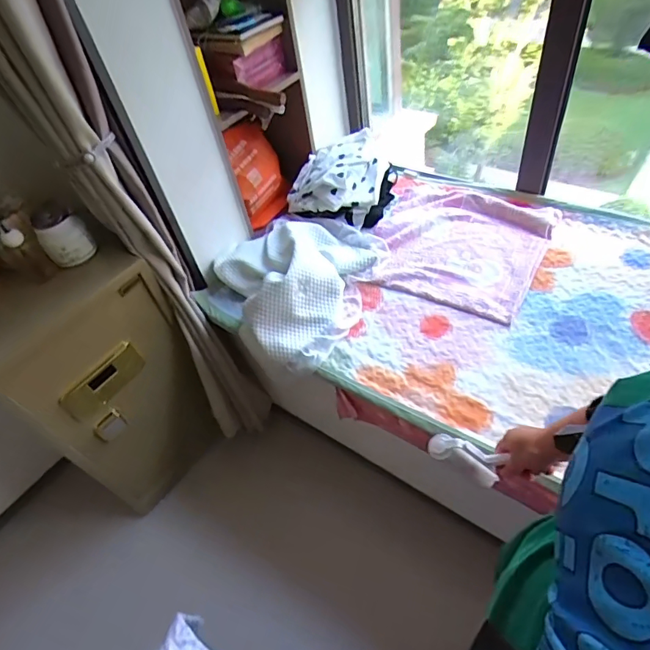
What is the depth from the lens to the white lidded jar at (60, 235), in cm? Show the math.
Edges: (43, 204), (82, 264)
Real size across the view ≈ 17.1 cm
Size in pixels = √((82 - 43)² + (264 - 204)²) = 72 px
Focal length ≈ 460 px
Distance from the camera = focal length · real size / size in pixels = 460 · 17.1 / 72 = 109.3 cm
